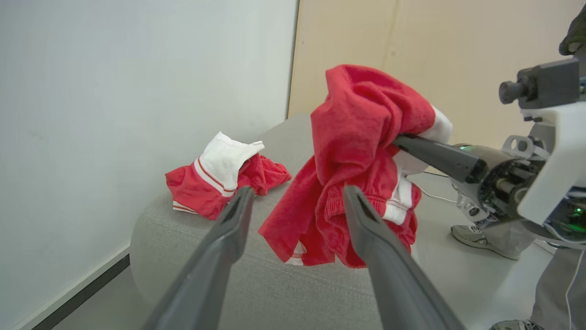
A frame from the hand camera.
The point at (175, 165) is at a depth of 764 mm.
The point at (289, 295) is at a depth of 336 mm.
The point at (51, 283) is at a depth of 470 mm.
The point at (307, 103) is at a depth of 1431 mm.
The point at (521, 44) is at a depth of 964 mm.
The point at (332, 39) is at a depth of 1239 mm.
